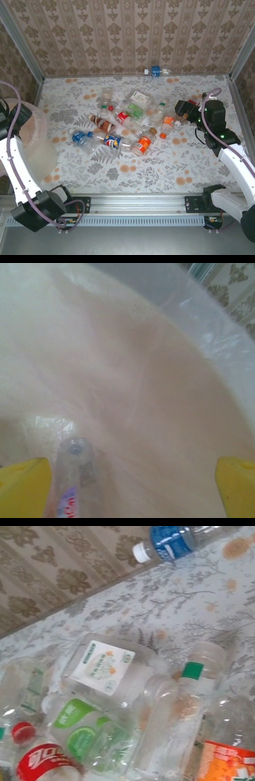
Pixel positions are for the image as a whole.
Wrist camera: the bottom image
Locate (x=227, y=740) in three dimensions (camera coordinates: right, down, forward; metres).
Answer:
(0.097, 0.084, 0.306)

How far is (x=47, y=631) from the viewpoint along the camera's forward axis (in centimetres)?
64.5

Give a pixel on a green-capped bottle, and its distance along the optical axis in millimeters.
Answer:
(178, 716), 322 millimeters

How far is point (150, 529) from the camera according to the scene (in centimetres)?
49.2

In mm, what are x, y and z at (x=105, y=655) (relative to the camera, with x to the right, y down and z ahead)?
(-27, 3, 424)

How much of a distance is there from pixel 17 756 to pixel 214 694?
0.952 ft

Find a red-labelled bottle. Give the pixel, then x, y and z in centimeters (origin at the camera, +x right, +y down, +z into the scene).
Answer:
[48,770], at (-8.9, 13.3, 37.7)

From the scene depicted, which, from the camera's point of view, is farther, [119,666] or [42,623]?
[42,623]

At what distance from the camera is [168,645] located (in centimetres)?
43.9

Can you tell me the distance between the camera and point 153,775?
1.000ft

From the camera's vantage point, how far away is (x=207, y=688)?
1.066 feet

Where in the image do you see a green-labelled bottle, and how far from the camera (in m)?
[85,738], 0.367 m

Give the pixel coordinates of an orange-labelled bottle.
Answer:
(239, 778)

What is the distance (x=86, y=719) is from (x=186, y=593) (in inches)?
8.96

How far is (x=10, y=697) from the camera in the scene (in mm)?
507

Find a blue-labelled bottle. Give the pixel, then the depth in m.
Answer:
[181, 531], 0.462 m

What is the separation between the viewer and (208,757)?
10.78 inches

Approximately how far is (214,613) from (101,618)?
21.4 centimetres

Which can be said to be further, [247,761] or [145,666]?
[145,666]

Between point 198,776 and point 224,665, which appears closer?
point 198,776

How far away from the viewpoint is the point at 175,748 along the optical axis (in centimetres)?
30.1

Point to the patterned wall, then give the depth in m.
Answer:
[15, 550], 0.585 m

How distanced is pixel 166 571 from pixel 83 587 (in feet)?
0.65
